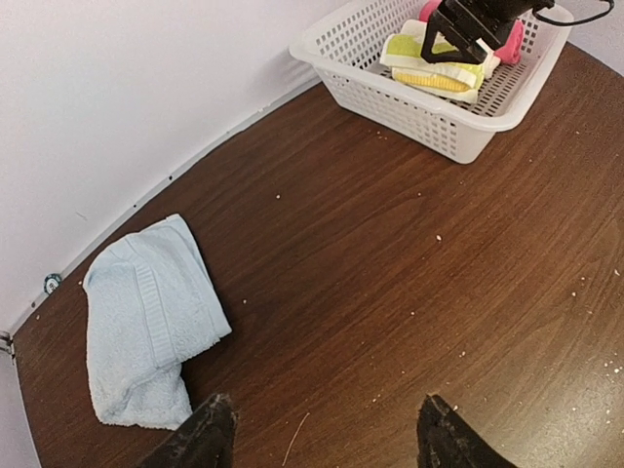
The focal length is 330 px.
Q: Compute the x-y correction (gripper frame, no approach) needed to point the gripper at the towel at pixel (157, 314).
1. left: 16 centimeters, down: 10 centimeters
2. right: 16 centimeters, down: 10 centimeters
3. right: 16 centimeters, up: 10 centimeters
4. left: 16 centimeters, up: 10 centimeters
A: 1.
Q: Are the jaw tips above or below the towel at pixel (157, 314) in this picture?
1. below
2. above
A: 1.
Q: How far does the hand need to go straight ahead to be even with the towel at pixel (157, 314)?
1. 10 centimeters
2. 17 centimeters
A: 2.
